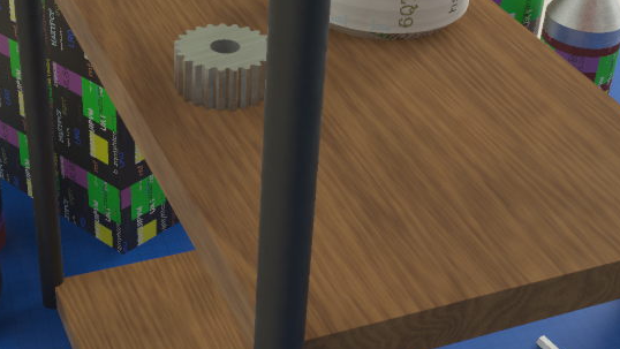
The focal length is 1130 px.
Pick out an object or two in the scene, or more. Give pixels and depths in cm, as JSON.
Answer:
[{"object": "gear", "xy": [220, 67], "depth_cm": 40.6}]

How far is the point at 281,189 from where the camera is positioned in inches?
10.78

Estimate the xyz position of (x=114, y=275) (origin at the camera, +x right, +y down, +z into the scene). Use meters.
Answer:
(-0.119, 0.062, 0.696)

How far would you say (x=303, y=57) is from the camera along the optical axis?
0.25 metres

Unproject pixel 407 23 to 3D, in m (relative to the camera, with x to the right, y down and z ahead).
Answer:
(0.039, -0.061, 0.460)

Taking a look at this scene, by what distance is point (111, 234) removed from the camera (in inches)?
29.11

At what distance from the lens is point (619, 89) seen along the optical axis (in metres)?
0.97

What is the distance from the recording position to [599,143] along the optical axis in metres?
0.41

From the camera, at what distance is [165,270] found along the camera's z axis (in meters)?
0.70

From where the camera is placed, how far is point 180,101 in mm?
417

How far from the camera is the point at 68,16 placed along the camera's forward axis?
49.6 cm

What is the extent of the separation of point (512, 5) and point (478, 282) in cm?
57.4
